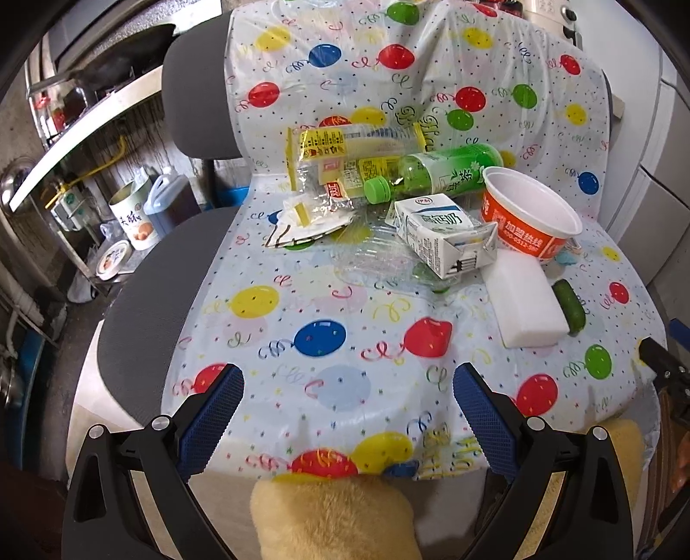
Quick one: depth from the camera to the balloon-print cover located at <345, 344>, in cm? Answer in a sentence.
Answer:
Looking through the camera, the balloon-print cover located at <345, 344> is about 22.2 cm away.
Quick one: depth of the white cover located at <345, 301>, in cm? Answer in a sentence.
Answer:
Measured from the camera, the white cover located at <345, 301> is 25.1 cm away.
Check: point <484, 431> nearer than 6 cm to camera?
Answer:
No
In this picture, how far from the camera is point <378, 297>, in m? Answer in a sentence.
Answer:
The distance between the lens and point <378, 297> is 0.248 m.
